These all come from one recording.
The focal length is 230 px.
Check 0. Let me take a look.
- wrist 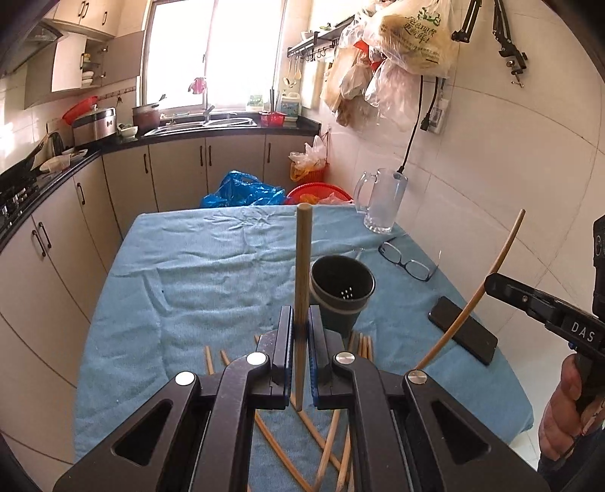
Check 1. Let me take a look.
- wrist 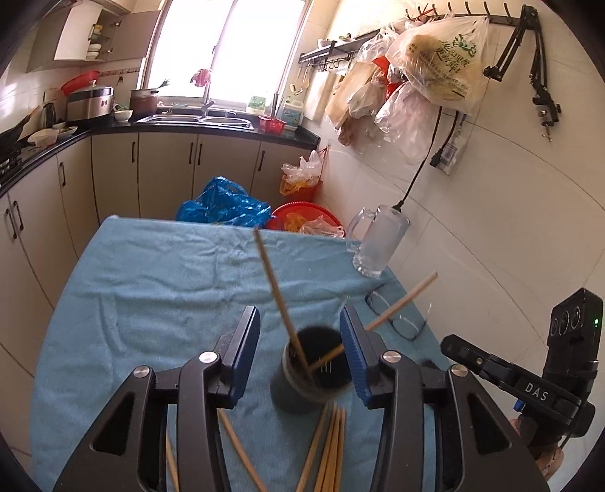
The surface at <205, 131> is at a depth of 108.2 cm.
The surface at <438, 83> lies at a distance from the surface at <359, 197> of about 58.5 cm.
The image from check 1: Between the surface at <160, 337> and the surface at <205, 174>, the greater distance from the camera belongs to the surface at <205, 174>.
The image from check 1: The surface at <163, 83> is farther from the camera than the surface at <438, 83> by 70.7 cm.
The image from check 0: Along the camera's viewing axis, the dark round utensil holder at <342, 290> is 31.4 cm out.
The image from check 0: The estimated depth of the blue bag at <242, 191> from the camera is 87.6 cm.
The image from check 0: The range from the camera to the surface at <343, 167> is 112.3 cm.
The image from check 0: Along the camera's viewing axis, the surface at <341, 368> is 7.4 cm out.
